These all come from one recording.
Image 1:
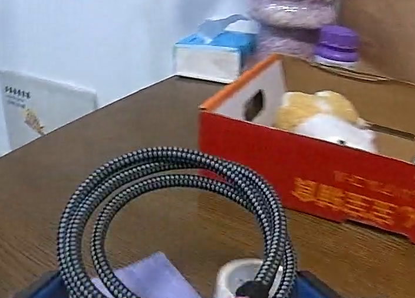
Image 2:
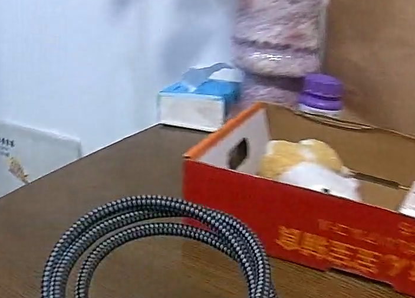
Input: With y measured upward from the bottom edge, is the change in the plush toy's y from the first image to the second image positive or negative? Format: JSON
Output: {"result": "negative"}
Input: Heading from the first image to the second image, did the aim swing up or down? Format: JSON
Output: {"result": "up"}
